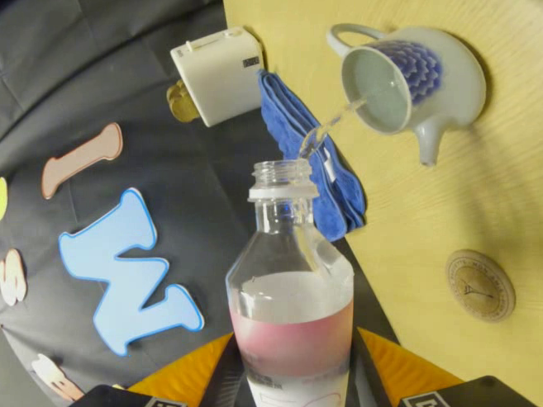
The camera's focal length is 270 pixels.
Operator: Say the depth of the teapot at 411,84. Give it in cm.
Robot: 10.1
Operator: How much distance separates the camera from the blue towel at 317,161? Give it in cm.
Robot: 45.1
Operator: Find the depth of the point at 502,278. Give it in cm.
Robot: 16.8
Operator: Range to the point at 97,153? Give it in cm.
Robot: 59.5
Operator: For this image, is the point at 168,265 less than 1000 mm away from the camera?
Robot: Yep.
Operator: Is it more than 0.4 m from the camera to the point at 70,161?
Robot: Yep.
